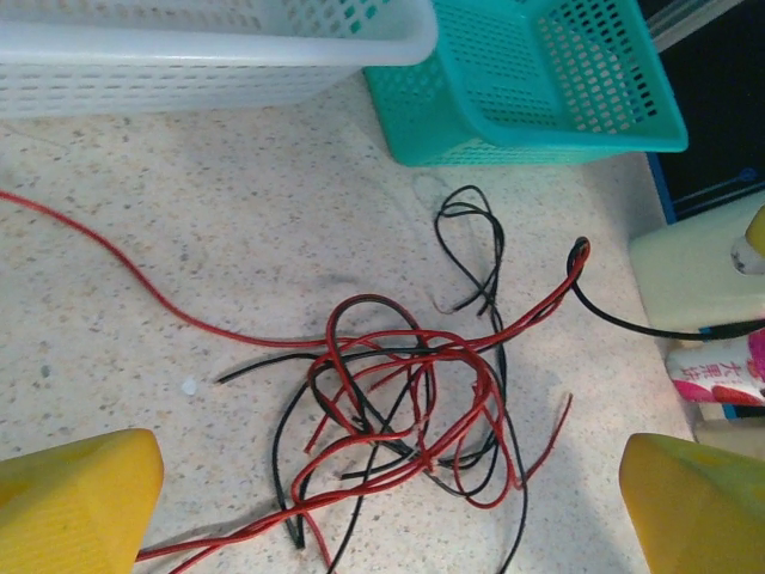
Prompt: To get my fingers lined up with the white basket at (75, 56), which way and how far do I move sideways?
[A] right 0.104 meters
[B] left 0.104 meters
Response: B

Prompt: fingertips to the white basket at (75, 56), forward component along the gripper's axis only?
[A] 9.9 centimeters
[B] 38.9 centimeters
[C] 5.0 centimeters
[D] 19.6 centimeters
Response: A

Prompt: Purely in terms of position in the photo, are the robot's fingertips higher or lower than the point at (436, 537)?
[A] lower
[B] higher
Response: B

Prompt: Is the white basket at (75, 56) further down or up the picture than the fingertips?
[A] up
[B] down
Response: A

